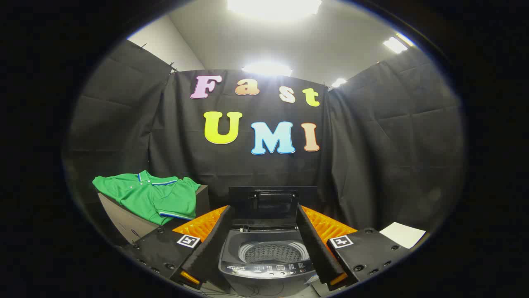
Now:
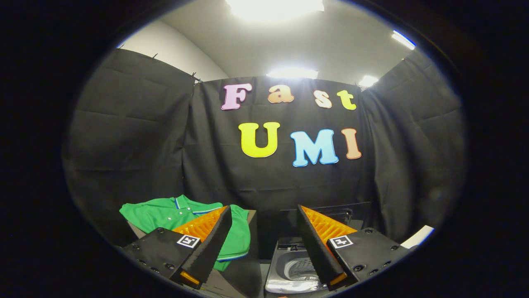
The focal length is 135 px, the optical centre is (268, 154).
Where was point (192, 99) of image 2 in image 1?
[165, 86]
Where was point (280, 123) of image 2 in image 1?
[243, 113]
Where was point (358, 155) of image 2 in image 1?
[316, 148]
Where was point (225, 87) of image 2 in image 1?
[197, 77]
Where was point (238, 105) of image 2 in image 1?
[206, 94]
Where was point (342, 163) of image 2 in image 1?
[300, 154]
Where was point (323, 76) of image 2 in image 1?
[295, 74]
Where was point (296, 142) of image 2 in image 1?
[255, 131]
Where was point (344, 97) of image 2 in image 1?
[309, 94]
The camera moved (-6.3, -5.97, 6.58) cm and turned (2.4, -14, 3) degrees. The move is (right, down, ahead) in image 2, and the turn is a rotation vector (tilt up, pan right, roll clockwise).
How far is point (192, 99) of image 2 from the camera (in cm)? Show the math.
Match in image 1: (165, 86)
Lens distortion: too large to triangulate
Depth by eye ~ 100.3 cm
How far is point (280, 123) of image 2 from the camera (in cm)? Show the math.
Match in image 1: (243, 113)
Lens distortion: too large to triangulate
Depth by eye ~ 108.7 cm
